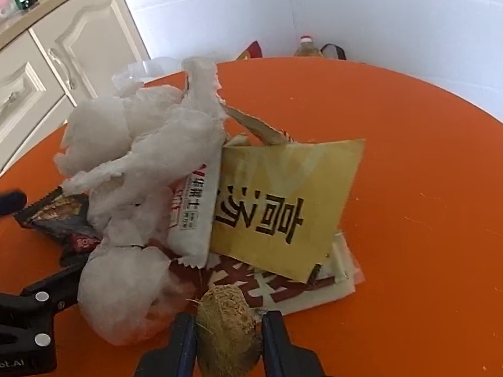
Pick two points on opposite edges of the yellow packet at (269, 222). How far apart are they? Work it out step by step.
Real size ≈ 6.4 cm
Edges: (255, 266), (295, 143)
Size in the image = √((295 - 255)² + (266 - 143)²) = 129 px
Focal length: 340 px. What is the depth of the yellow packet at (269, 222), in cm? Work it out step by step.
Depth = focal length · real size / size in the image = 340 · 6.4 / 129 = 16.9 cm
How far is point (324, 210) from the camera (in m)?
0.150
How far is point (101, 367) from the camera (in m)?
0.160
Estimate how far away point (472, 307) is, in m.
0.128
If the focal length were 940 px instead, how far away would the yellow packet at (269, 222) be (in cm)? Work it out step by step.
Depth = focal length · real size / size in the image = 940 · 6.4 / 129 = 46.6 cm
